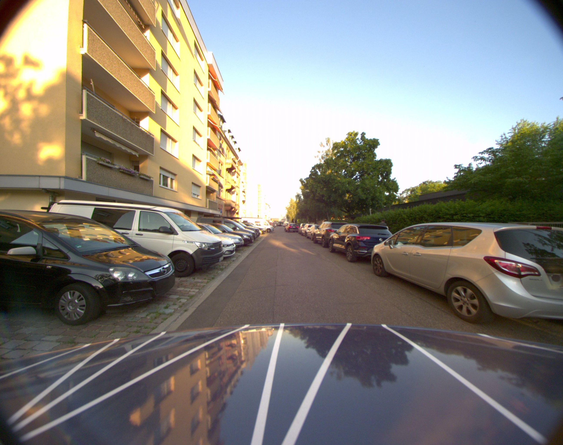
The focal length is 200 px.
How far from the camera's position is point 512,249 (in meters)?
2.84

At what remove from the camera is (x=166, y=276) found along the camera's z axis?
13.1ft

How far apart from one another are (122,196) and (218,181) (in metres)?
15.8

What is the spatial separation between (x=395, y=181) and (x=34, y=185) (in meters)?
30.2

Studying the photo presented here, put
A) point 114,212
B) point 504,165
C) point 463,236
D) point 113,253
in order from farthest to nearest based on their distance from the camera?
point 504,165
point 114,212
point 113,253
point 463,236

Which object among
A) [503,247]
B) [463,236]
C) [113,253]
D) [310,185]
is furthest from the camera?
[310,185]

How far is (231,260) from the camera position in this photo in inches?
349

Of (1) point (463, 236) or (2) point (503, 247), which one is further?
(1) point (463, 236)

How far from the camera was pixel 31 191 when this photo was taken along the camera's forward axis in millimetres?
7105

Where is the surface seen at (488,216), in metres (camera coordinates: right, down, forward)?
(8.91, -0.35, 8.57)

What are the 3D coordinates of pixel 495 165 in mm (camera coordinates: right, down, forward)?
(11142, -3103, 10331)

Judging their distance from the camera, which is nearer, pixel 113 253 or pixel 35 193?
pixel 113 253

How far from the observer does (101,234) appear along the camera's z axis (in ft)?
13.8

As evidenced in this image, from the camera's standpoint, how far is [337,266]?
7628 millimetres

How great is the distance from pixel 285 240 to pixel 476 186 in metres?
13.4

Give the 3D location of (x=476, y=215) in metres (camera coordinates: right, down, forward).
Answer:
(8.38, -0.41, 8.53)

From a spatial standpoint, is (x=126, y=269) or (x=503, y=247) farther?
(x=126, y=269)

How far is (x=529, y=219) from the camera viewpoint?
8.41 meters

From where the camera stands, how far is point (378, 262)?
5.69 m

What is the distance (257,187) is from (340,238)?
54402mm

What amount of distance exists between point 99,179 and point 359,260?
1181 centimetres

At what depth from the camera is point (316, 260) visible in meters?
8.79

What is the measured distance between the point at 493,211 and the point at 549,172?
296 cm
